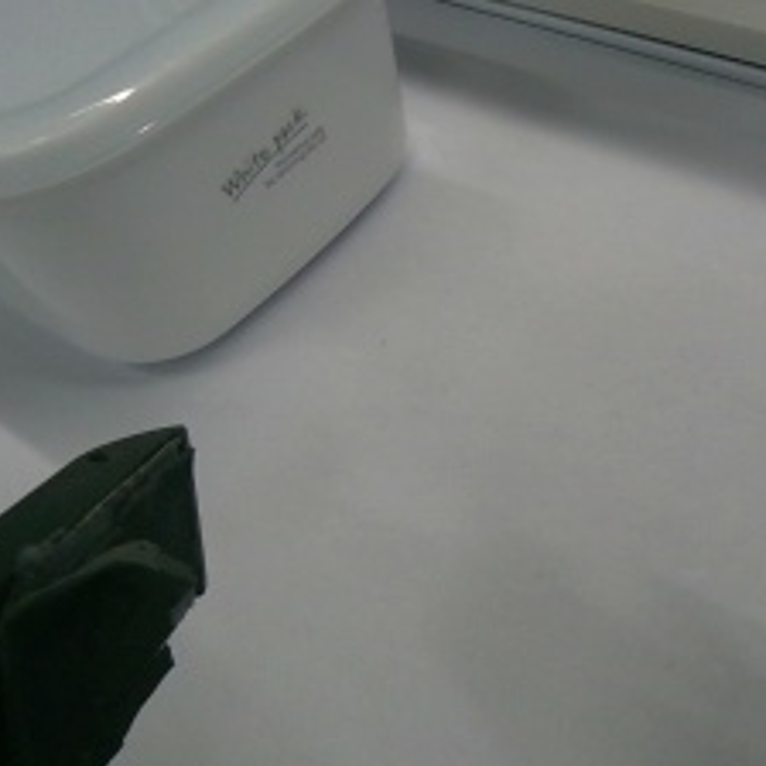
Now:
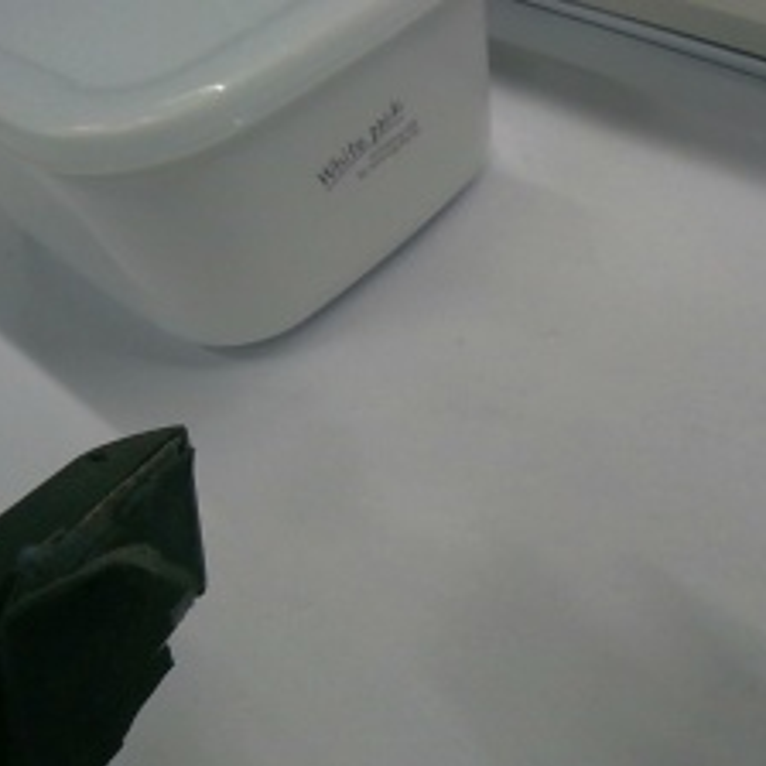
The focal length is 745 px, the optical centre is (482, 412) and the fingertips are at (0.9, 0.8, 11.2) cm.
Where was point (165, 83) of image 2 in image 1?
[59, 101]
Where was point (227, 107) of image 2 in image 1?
[125, 121]
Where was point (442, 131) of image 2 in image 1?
[350, 136]
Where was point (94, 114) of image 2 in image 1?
out of view
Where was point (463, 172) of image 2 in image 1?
[380, 174]
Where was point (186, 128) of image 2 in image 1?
[82, 145]
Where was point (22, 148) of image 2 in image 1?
out of view
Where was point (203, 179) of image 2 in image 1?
[103, 197]
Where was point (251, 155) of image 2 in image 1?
[151, 170]
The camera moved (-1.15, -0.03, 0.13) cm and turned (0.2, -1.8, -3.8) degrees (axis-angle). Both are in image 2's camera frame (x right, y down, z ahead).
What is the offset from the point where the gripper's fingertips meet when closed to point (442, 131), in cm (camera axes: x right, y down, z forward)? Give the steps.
Match in image 1: (350, 136)
Lens distortion: small
Without the rotation = (350, 136) rotated by (-0.2, 1.8, 3.8) degrees = (392, 133)
Shift in x = 392 - 442 = -50 px
Pixels from centre = 392 - 482 = -90 px
Depth = (focal length * move right - pixels from centre * move ahead) / shift = (745 * (-1.15) - (-90) * 0.13) / (-50) = (-856.75 - (-11.7)) / (-50) = -845.05 / (-50) = 16.9 cm
Right of the camera = (x - centre x) * depth / focal length = (442 - 482) * 16.9 / 745 = -0.9 cm
Down from the camera = (y - centre y) * depth / focal length = (131 - 412) * 16.9 / 745 = -6.4 cm
Offset = (right, down, depth) - fingertips = (-0.9, -6.4, 16.9) - (0.9, 0.8, 11.2) = (-1.8, -7.2, 5.7) cm
If I closed now, would that point be between the fingertips? no
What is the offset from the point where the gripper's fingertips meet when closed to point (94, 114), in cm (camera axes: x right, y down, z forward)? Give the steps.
Match in image 1: out of view, so can't triangulate
Depth ≈ 11.9 cm
Right of the camera = (x - centre x) * depth / focal length = (94 - 482) * 11.9 / 745 = -6.2 cm
Down from the camera = (y - centre y) * depth / focal length = (114 - 412) * 11.9 / 745 = -4.8 cm
Offset = (right, down, depth) - fingertips = (-6.2, -4.8, 11.9) - (0.9, 0.8, 11.2) = (-7.1, -5.6, 0.7) cm
If I closed now, would that point be between the fingertips? no
